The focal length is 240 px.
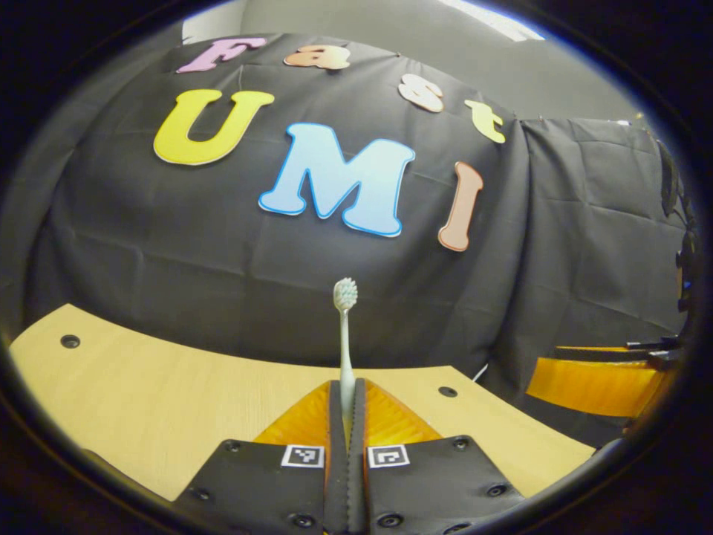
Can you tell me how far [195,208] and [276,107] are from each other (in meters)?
0.42

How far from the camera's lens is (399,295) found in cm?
72.2

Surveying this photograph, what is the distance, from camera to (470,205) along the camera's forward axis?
0.77 metres

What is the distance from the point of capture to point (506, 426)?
371 millimetres

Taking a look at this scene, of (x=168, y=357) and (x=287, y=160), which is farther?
(x=287, y=160)

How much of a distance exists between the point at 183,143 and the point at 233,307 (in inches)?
22.41

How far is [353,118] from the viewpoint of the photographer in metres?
0.62

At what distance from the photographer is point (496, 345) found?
2.860ft

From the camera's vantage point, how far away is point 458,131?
74.1 cm

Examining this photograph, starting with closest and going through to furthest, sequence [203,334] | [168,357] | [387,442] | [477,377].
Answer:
1. [387,442]
2. [168,357]
3. [203,334]
4. [477,377]

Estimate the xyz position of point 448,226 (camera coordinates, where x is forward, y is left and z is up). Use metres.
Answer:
(0.745, -0.310, 0.158)

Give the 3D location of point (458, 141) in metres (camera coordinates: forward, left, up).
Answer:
(0.745, -0.403, 0.559)

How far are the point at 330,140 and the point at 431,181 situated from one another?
1.150ft

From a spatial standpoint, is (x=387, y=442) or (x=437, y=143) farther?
(x=437, y=143)

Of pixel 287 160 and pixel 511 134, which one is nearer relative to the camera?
pixel 287 160

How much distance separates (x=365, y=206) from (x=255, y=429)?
645mm

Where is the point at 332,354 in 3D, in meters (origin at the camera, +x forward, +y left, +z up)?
(0.691, 0.073, -0.305)

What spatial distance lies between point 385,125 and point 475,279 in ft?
2.31

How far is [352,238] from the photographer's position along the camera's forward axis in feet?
2.14

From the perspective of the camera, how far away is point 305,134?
0.57 m

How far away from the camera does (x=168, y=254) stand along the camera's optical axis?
0.48 m

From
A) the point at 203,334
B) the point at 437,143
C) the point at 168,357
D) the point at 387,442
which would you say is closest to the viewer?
the point at 387,442

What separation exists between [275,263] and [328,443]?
56.1 cm
